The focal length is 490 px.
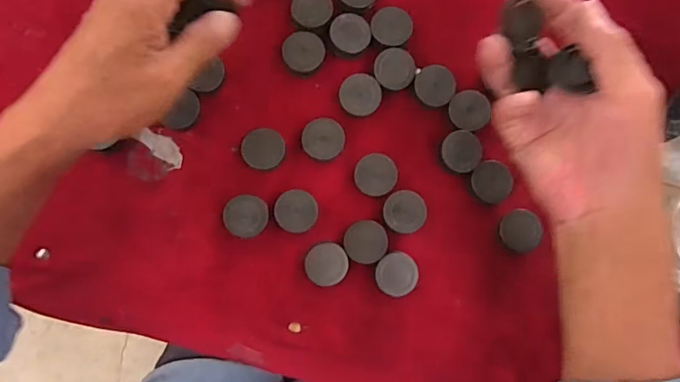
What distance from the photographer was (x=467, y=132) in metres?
0.39

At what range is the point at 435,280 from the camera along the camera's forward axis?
0.40 m

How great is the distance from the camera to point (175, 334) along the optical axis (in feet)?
1.22

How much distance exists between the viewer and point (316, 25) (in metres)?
0.39

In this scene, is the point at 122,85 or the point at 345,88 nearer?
the point at 122,85

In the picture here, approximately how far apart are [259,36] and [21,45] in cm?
19.2

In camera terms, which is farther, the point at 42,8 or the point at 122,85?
the point at 42,8

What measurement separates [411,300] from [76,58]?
0.28m

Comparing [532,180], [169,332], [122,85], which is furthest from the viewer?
[169,332]

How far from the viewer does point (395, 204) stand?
378 millimetres

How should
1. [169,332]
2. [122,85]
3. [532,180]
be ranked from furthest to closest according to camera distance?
[169,332] → [532,180] → [122,85]

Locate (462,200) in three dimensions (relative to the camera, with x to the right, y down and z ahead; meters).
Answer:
(0.097, 0.007, 0.391)

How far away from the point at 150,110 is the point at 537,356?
0.33 meters

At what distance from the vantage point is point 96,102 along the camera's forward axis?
257mm

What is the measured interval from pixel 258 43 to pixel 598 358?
32.5cm

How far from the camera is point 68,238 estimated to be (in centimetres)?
38.2

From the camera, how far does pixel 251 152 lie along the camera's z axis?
37.5 cm

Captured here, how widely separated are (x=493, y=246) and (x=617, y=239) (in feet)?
0.39

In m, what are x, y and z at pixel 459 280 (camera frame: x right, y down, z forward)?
(0.095, 0.072, 0.393)

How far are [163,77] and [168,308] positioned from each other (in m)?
0.18

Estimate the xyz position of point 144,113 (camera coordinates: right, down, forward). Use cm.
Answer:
(-11.0, -4.4, 27.7)

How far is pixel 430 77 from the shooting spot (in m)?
0.39

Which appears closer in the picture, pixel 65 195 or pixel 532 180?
pixel 532 180
